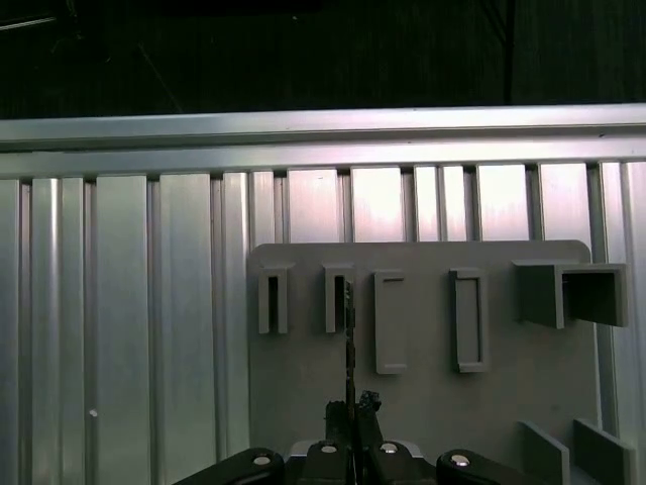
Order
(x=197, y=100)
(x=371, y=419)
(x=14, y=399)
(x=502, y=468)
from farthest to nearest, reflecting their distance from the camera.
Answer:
1. (x=197, y=100)
2. (x=14, y=399)
3. (x=371, y=419)
4. (x=502, y=468)

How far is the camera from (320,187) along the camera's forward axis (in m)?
0.25

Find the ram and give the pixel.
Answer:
[350, 334]

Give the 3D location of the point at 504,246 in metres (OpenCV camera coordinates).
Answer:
(0.111, -0.001, 0.243)

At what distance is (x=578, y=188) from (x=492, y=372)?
0.13m

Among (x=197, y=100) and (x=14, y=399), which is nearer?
(x=14, y=399)

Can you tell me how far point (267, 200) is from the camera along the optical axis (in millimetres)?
249

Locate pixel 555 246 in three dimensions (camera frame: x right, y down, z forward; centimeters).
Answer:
(14.4, -0.1, 24.5)

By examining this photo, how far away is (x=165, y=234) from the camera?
24.7 cm

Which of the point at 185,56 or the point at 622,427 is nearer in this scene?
the point at 622,427

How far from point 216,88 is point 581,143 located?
97.7 cm

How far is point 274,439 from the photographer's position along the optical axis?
23.6 cm

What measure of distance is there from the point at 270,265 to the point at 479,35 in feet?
3.67

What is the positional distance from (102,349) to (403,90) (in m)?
1.01

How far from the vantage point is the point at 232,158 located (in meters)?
0.25

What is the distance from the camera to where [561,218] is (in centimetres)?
25.1

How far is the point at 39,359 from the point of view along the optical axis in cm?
24.0

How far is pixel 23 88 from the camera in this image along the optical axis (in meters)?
1.04

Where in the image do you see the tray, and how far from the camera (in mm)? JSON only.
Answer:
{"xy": [424, 414], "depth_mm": 237}
